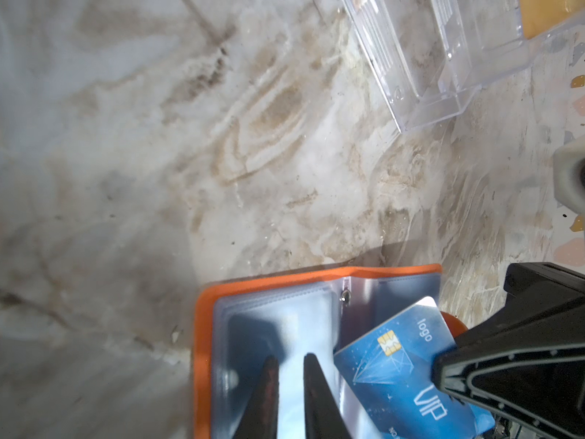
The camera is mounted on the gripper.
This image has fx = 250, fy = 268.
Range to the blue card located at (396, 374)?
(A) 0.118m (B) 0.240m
(A)
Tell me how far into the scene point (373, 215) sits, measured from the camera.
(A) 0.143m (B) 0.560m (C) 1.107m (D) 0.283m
(A)
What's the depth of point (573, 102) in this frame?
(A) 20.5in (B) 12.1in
(A)
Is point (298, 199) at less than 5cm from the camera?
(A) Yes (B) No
(B)
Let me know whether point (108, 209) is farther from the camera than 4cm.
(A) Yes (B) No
(A)
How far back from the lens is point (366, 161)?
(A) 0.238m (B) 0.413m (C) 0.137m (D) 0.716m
(C)
